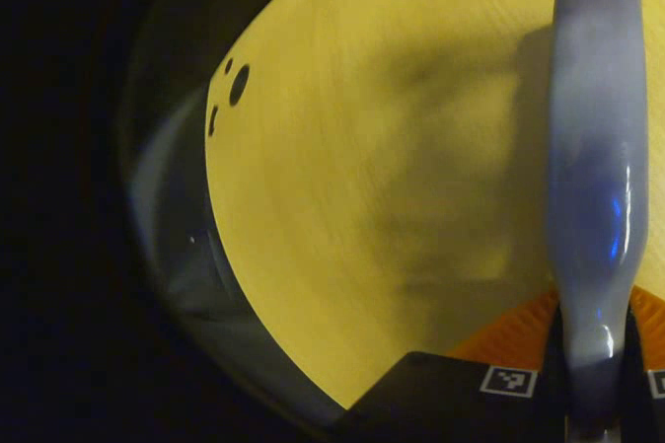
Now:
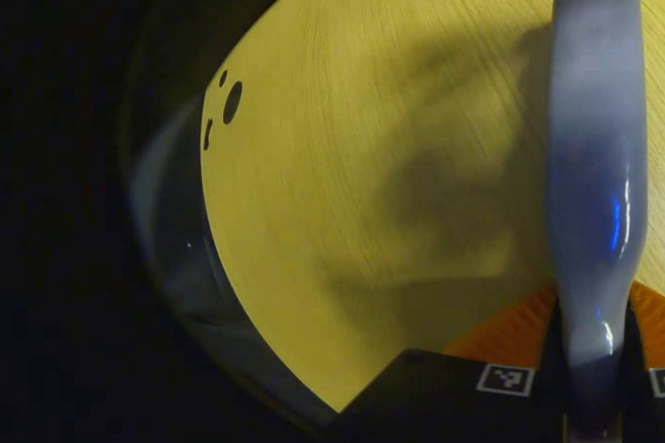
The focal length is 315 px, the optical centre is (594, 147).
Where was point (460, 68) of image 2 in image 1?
moved
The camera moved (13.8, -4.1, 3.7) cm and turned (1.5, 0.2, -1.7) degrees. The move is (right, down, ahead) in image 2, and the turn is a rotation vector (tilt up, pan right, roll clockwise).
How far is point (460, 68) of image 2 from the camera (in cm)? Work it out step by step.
Match in image 1: it moved, so can't triangulate
Estimated depth ≈ 16.3 cm
